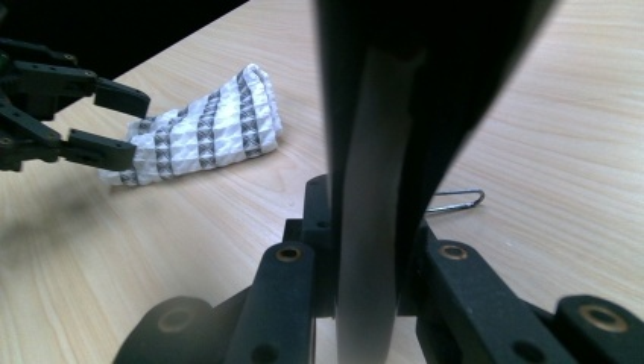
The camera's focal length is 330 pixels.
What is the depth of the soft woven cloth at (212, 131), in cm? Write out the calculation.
Physical span ~ 15.1 cm
Opposite edges: (107, 183), (273, 101)
Span in the image = sqrt((273 - 107)**2 + (183 - 101)**2) = 185 px
Depth = focal length * physical span / span in the image = 330 * 15.1 / 185 = 26.9 cm
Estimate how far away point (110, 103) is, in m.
0.276
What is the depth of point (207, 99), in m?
0.288
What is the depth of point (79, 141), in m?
0.209
